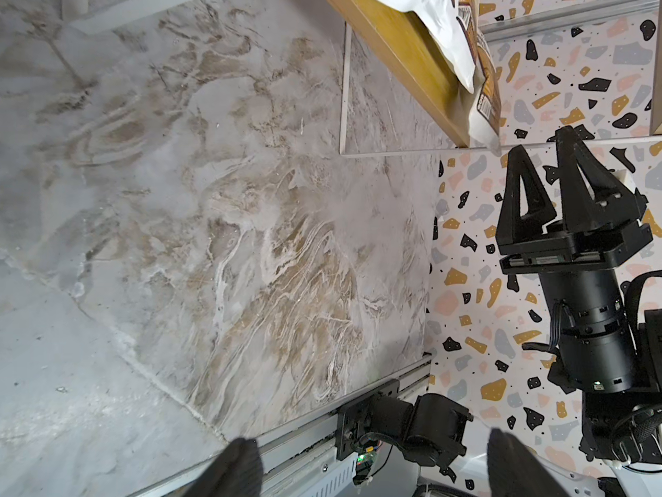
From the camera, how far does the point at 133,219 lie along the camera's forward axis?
0.26 m

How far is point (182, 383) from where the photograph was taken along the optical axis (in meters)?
0.29

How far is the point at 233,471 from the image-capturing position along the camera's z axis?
8.1 cm

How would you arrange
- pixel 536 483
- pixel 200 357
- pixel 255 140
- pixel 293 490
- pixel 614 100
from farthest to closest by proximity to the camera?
pixel 614 100 > pixel 293 490 > pixel 255 140 > pixel 200 357 > pixel 536 483

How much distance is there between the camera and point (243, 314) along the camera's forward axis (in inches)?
13.32

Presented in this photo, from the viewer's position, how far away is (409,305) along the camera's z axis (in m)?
0.69

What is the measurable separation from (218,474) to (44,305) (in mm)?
196

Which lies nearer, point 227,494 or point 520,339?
point 227,494

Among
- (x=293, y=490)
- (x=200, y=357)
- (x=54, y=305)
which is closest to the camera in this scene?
(x=54, y=305)

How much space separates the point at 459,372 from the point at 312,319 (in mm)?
516

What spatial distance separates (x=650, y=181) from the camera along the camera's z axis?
620mm

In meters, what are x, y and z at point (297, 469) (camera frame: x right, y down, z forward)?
(-0.037, 0.244, 0.421)

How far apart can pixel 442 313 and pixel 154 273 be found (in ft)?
2.25

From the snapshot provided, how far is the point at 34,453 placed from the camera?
22.1 cm

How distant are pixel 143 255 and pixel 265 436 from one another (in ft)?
0.70

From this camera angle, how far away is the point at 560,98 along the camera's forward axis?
720mm

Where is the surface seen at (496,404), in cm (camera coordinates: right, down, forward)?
(36.9, 32.4, 73.8)

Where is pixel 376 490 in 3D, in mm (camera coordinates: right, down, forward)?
(83, 403, 615)

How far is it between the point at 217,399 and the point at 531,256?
29.2cm

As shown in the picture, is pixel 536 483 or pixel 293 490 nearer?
pixel 536 483

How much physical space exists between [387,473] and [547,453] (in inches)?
13.54

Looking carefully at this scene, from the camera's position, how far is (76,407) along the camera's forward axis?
0.24 m

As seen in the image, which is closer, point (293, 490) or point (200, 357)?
point (200, 357)
